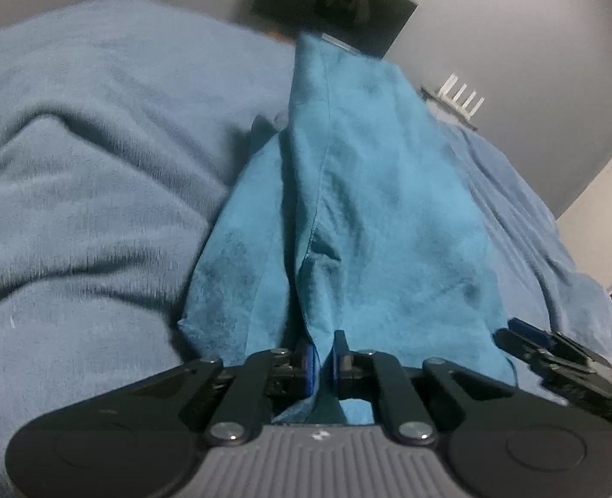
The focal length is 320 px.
1. What depth would a depth sensor at the camera report for the teal garment at (377,214) in centimetres? Round it.
The camera is 20 centimetres from the teal garment at (377,214).
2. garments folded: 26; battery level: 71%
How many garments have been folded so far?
26 garments
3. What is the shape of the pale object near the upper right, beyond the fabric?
It is shaped like a comb or fork, with several parallel prongs.
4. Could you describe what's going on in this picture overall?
A black gripper in the foreground is pinching a teal cloth item that lies over a larger greyish-blue fabric surface. Another dark mechanical piece, which looks like a second gripper, is at the right edge near the cloth. A grey background and a pale comb-like object are visible toward the top.
5. Relative to the camera, is pixel (546,145) farther off than pixel (136,296)? (yes/no)
yes
6. distance from camera to pixel (335,480) in centimetres? Round it.
Pixel (335,480) sits about 4 centimetres away.
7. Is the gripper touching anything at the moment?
Yes, its fingers are pinching a piece of teal fabric.
